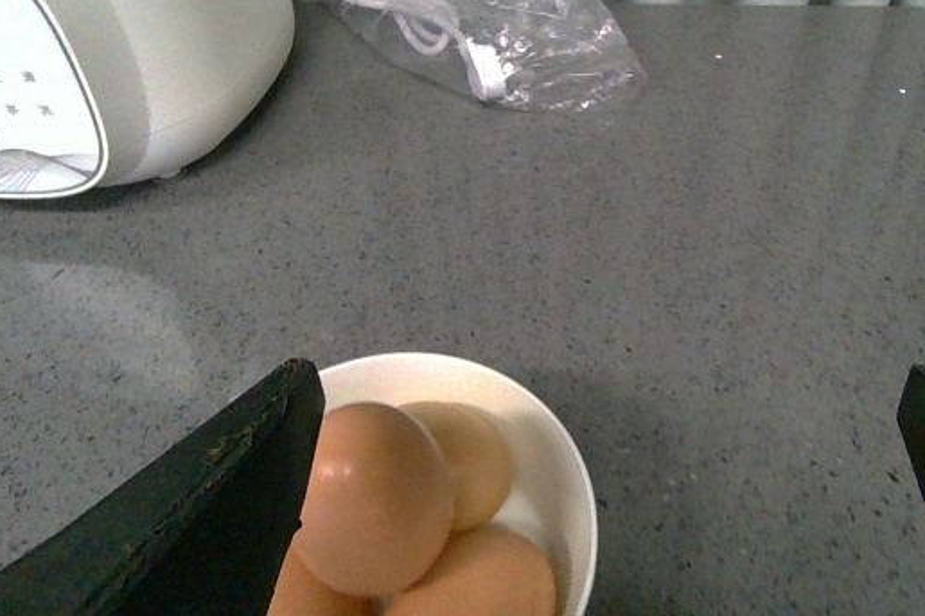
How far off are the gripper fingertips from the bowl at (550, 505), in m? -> Around 0.134 metres, I'd say.
